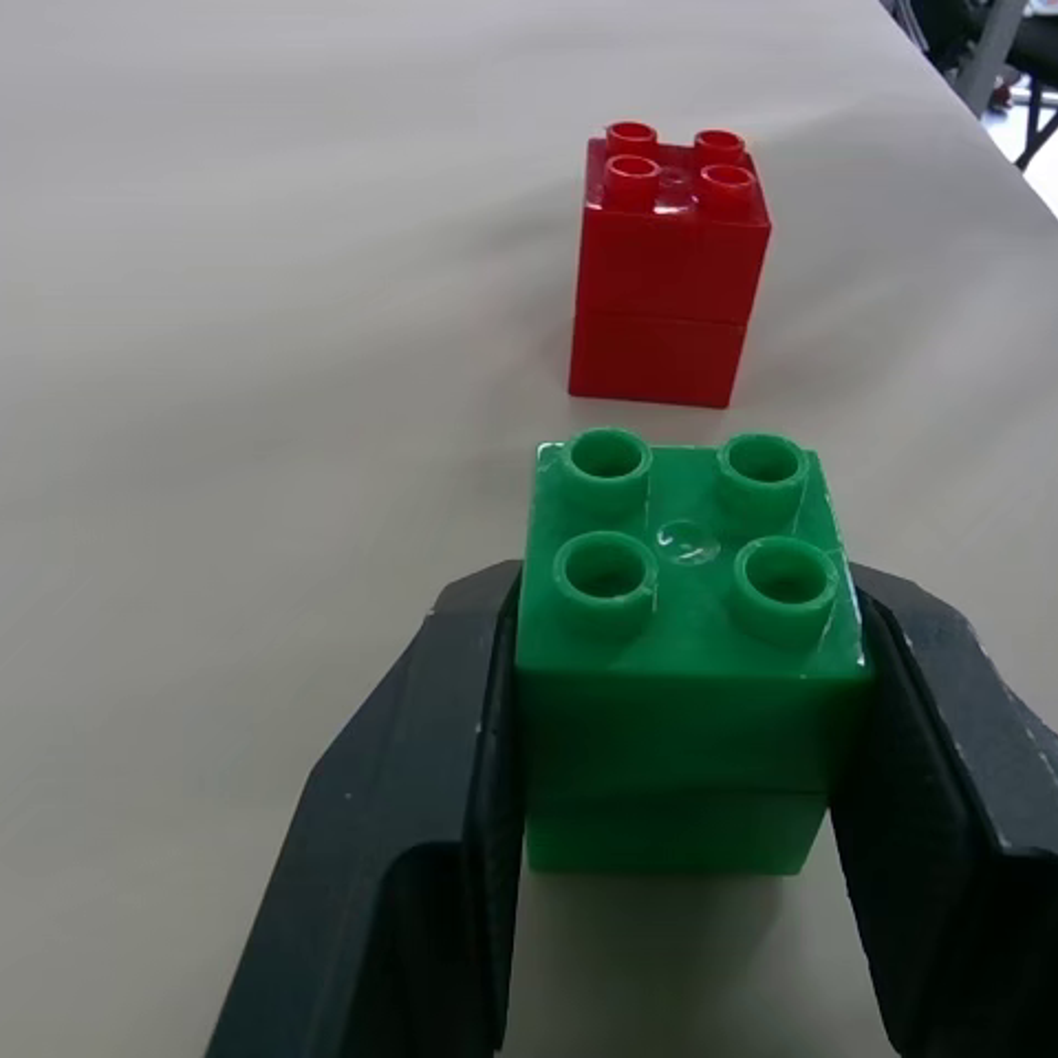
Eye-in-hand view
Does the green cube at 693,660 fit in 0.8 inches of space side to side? no
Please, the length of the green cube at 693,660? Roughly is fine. ~2 inches
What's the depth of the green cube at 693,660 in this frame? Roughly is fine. ~3 inches
